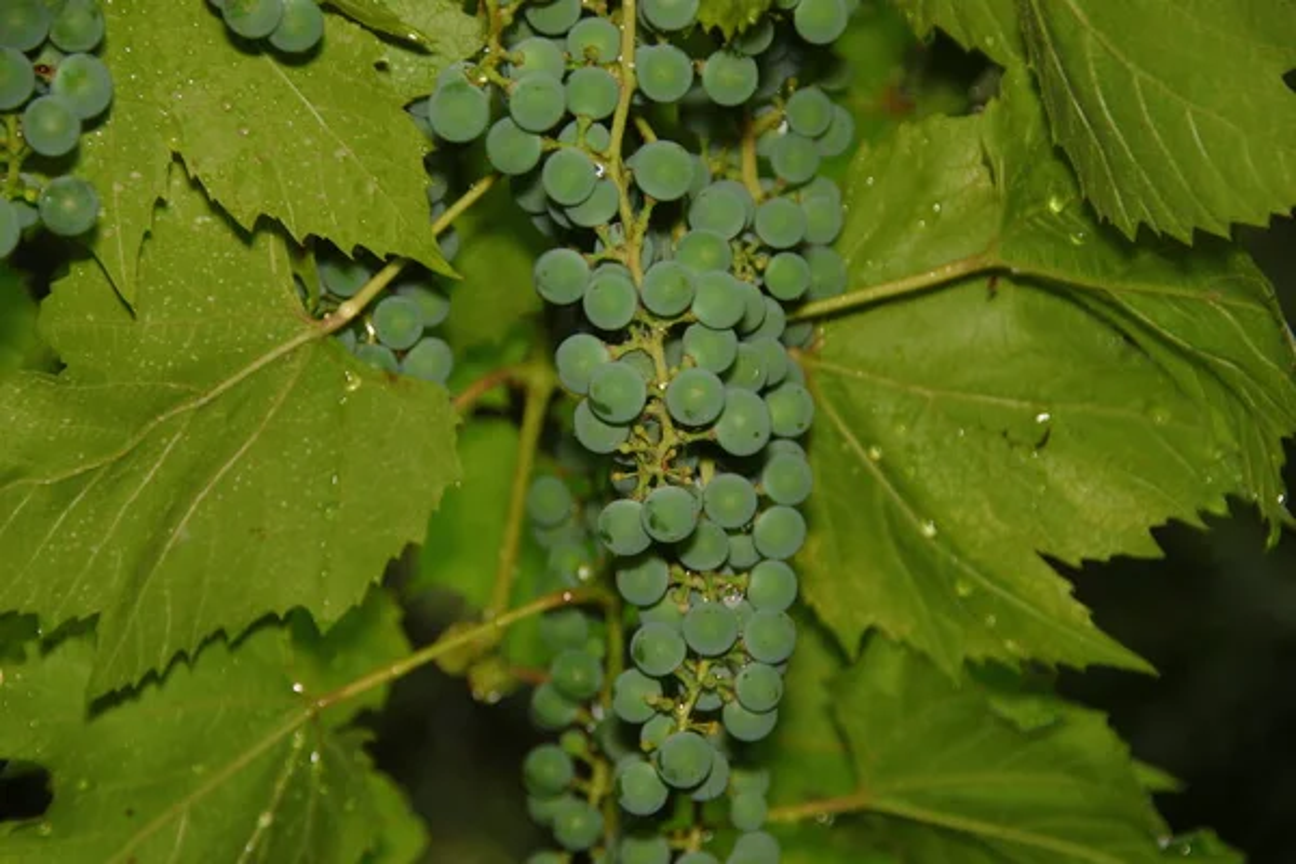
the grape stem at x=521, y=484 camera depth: 22 in.
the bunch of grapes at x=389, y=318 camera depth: 19 in.
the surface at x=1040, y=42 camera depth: 19 in.
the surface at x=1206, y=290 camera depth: 19 in.
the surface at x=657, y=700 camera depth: 18 in.
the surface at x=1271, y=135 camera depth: 18 in.
